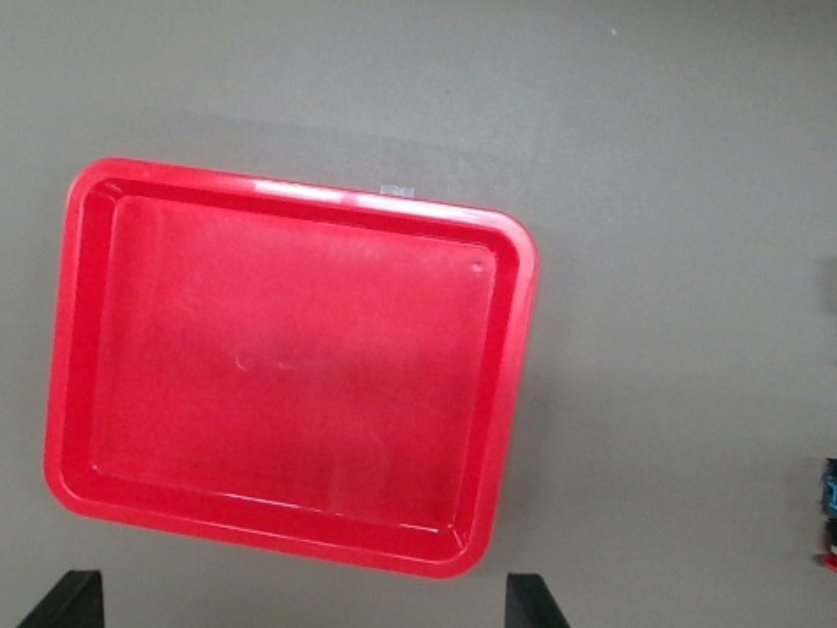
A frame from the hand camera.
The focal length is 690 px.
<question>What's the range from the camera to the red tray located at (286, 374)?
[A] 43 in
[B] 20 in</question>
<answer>[B] 20 in</answer>
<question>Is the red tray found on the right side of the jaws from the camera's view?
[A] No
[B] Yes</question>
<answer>[A] No</answer>
